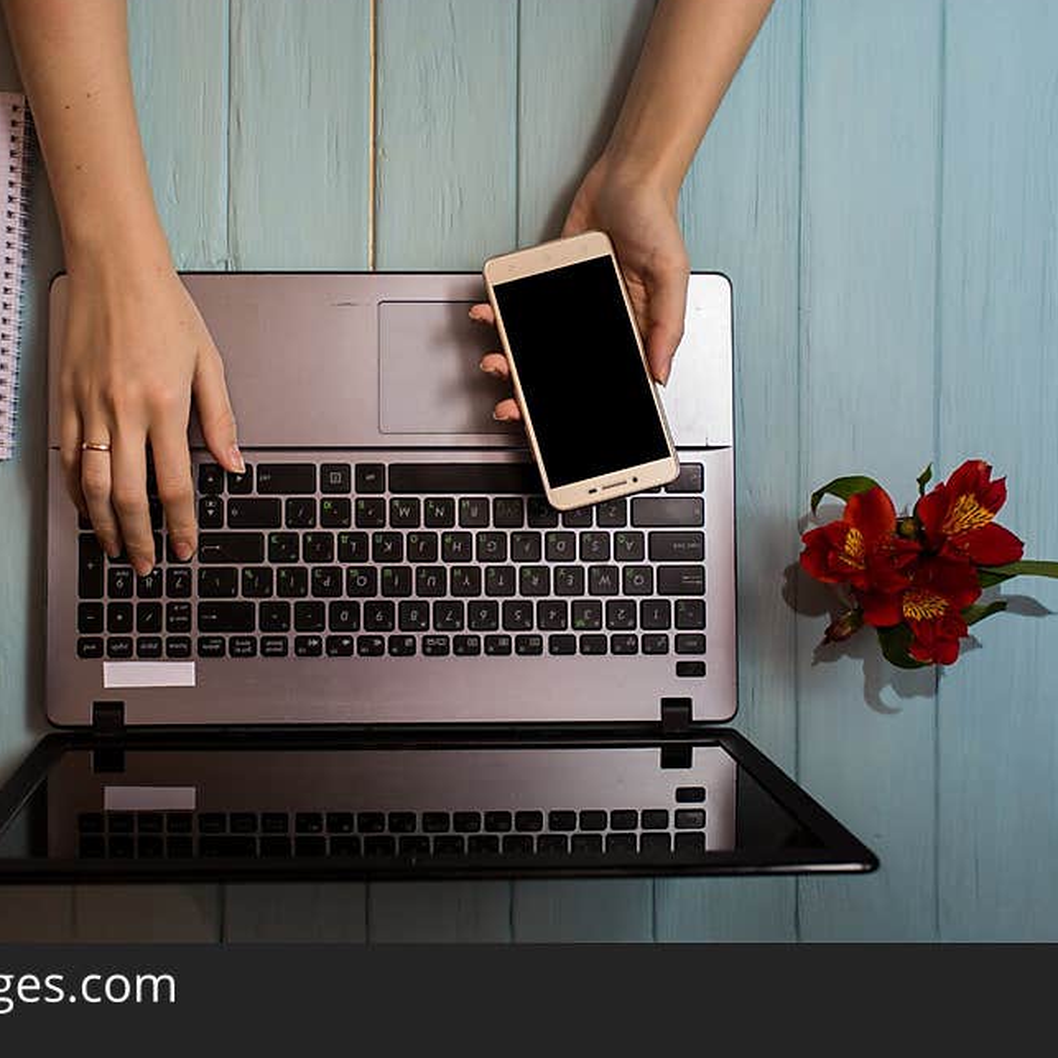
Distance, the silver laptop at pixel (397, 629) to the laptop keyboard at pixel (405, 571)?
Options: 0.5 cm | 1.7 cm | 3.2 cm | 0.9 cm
3.2 cm
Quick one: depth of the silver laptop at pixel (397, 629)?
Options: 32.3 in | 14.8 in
32.3 in
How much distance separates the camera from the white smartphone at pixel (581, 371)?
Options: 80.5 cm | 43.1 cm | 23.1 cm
80.5 cm
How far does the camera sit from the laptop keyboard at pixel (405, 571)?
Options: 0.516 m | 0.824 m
0.824 m
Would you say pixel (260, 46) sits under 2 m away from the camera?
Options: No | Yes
Yes
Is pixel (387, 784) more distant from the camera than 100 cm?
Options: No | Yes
No
